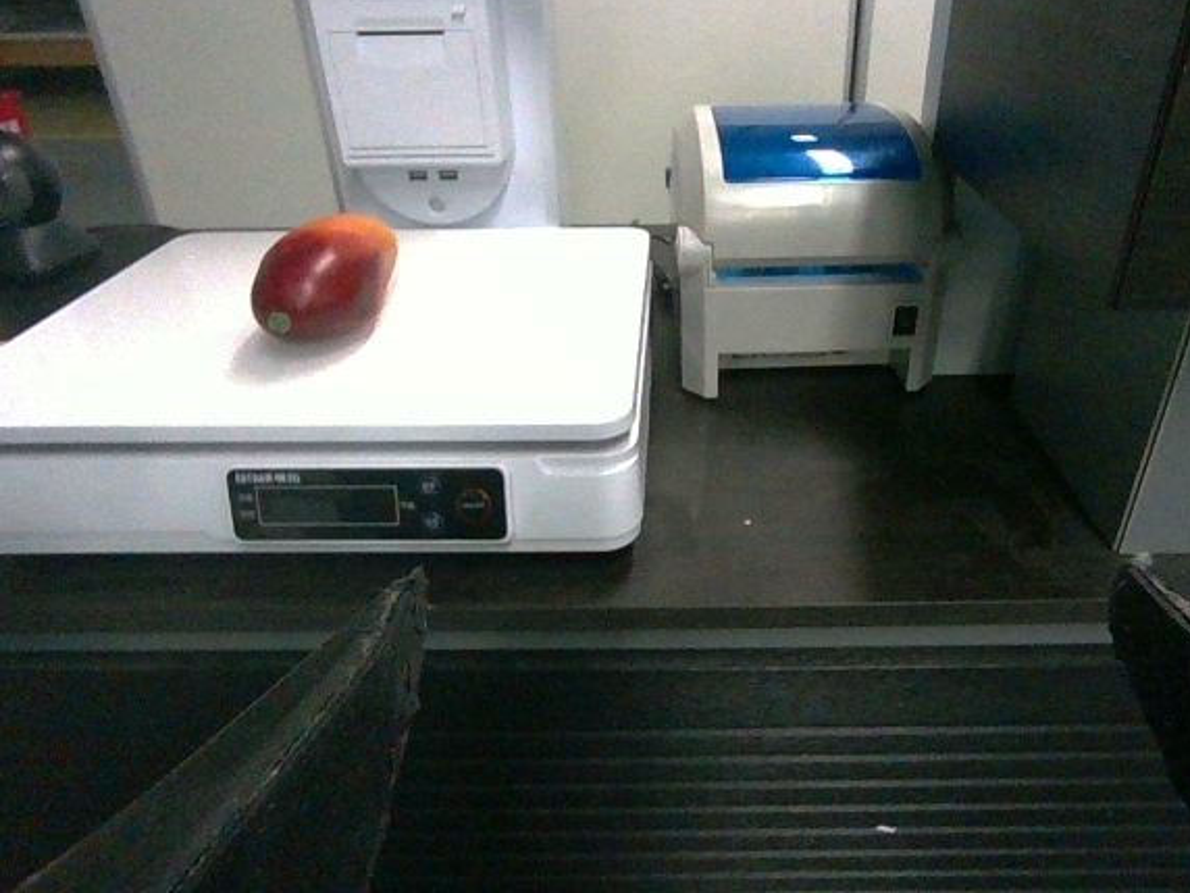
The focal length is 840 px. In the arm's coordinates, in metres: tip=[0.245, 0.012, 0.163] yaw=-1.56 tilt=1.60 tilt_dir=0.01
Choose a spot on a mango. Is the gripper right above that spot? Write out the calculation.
Mango: at (323, 277)
Where the gripper would land: below the image
Error right in the image ≈ -0.192 m
Error up in the image ≈ 0.319 m
Image right, in the arm's axes = (cos(yaw), sin(yaw)) = (cos(-1.56), sin(-1.56)) = (0.011, -1.000)
Image up, in the arm's axes = (-sin(yaw), cos(yaw)) = (1.000, 0.011)
Move = error right * image right + error up * image up = -0.192 * (0.011, -1.000) + 0.319 * (1.000, 0.011) = (0.317, 0.196) m
Target = tip + move = (0.245, 0.012) + (0.317, 0.196) = (0.562, 0.208) m
Length of the move = sqrt(0.317^2 + 0.196^2) = 0.373 m
Lined up (within 0.02 m)? 0.373 >= 0.02, so no
